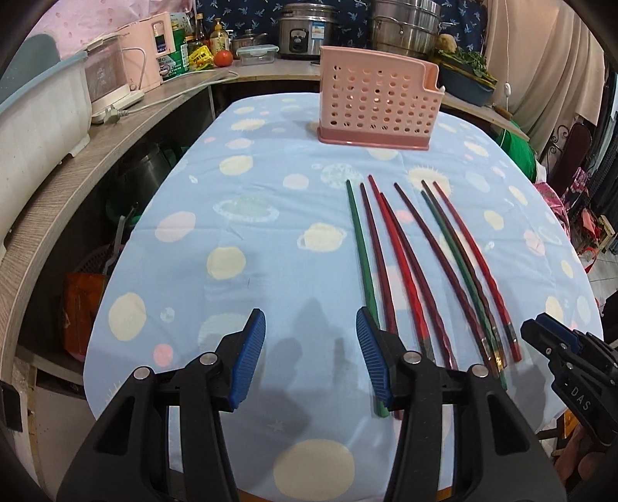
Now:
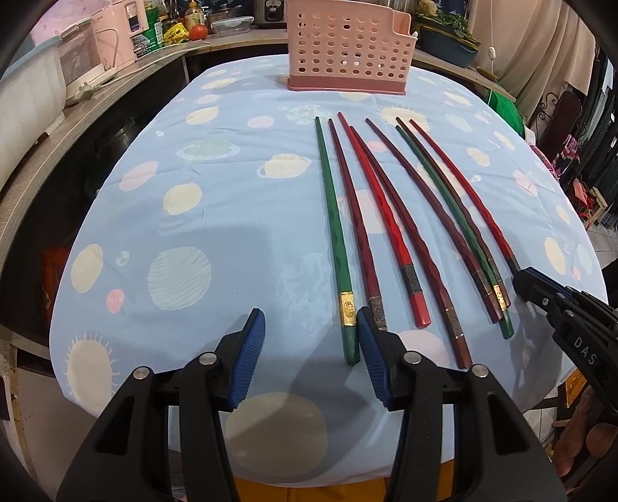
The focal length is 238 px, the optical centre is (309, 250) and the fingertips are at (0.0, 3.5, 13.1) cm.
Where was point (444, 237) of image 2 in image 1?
[458, 310]
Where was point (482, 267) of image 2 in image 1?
[486, 335]
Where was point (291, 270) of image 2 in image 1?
[331, 343]
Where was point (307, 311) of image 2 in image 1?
[344, 379]
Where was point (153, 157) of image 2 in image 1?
[189, 207]
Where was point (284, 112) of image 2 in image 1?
[318, 171]
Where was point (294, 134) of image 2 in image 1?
[329, 200]
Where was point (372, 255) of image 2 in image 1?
[398, 330]
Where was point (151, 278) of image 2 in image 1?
[202, 341]
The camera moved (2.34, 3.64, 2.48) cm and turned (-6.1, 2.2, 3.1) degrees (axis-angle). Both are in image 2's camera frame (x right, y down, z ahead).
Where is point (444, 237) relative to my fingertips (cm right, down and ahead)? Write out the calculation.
In image 1: (458, 310)
Lens distortion: too large to triangulate
Estimated depth ≈ 15.6 cm
Right of the camera ≈ 10.0 cm
Down from the camera ≈ -1.0 cm
From the fingertips = (right, down, depth) - fingertips = (10.0, -1.0, 15.6) - (0.0, 3.5, 13.1) = (10.0, -4.5, 2.5) cm
Between the fingers? no
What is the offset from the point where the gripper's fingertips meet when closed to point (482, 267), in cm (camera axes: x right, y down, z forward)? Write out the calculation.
In image 1: (486, 335)
Lens distortion: too large to triangulate
Estimated depth ≈ 14.1 cm
Right of the camera ≈ 12.7 cm
Down from the camera ≈ 1.2 cm
From the fingertips = (right, down, depth) - fingertips = (12.7, 1.2, 14.1) - (0.0, 3.5, 13.1) = (12.7, -2.3, 1.0) cm
Between the fingers? no
